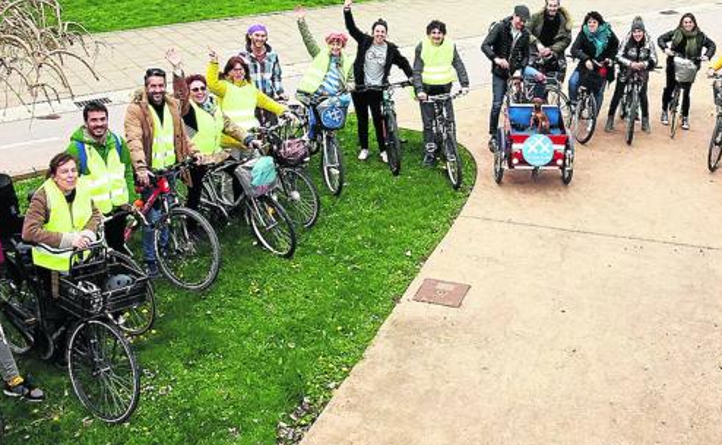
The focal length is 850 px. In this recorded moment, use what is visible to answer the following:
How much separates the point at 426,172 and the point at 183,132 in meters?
3.72

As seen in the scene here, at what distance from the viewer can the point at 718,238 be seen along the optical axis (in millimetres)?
8872

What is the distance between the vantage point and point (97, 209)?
6495mm

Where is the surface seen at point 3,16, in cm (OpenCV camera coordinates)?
(-238, -137, 557)

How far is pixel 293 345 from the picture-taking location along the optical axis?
276 inches

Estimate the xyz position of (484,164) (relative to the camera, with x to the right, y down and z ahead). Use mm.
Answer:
(1586, -751, 10953)

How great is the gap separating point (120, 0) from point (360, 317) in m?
16.4

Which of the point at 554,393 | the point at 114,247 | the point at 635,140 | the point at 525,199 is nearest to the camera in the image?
the point at 554,393

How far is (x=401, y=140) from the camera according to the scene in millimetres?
11685

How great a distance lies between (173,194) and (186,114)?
0.78 meters

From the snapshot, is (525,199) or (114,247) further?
(525,199)

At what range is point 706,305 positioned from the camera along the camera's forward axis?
758 cm

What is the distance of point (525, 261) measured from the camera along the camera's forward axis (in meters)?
8.39

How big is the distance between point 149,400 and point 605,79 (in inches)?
312

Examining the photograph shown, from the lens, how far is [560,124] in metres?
10.2

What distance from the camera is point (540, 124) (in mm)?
10190

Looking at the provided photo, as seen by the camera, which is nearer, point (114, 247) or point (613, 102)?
point (114, 247)

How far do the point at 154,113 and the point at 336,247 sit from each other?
2.33 m

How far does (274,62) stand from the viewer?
383 inches

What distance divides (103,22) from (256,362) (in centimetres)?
1451

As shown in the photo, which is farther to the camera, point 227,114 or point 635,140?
point 635,140

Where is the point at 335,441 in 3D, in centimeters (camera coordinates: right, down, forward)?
(-18, 151, 582)

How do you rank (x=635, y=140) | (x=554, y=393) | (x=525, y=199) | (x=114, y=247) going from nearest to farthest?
(x=554, y=393) → (x=114, y=247) → (x=525, y=199) → (x=635, y=140)
